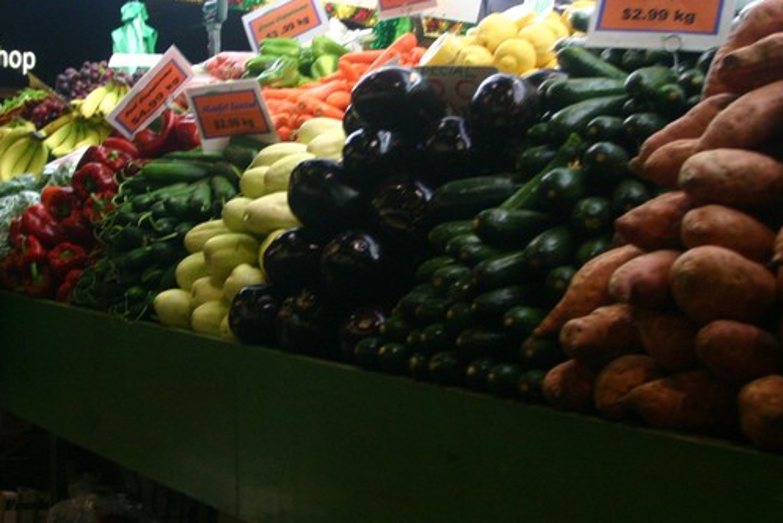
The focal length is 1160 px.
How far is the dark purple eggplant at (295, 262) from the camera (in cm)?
187.8
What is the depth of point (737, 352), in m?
1.11
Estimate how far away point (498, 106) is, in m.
1.72
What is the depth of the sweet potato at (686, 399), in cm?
114.8
